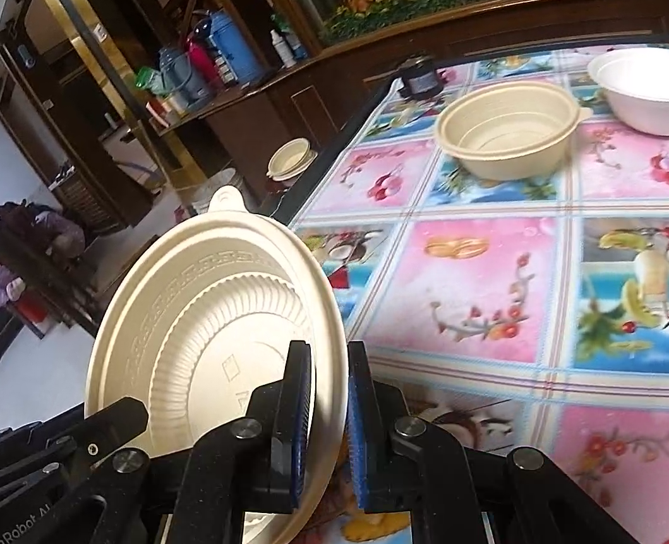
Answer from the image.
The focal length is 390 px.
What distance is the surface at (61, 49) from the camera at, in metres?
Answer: Depth: 3.296 m.
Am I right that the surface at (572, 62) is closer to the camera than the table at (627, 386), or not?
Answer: no
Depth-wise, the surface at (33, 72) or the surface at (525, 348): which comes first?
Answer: The nearer one is the surface at (525, 348).
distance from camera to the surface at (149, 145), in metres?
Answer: About 2.107 m.
